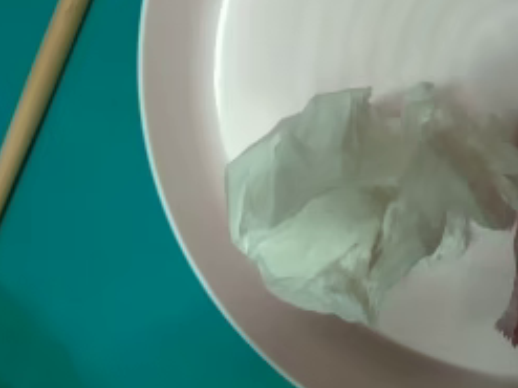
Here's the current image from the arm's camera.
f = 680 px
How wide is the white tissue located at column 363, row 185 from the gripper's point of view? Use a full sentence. The white tissue located at column 363, row 185 has a width of 5.8 cm.
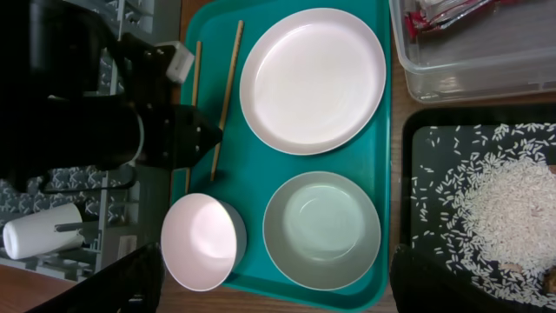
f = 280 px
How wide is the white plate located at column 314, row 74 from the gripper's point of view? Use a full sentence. The white plate located at column 314, row 74 has a width of 18.7 cm.
